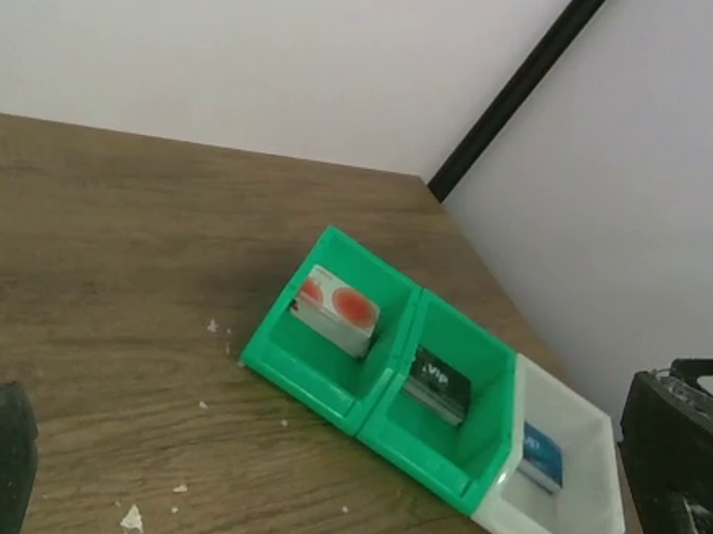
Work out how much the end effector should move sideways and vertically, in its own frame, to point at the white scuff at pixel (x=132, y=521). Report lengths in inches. 5.2 in to the left and 12.4 in down
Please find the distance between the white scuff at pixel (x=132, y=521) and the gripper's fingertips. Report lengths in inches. about 16.0 in
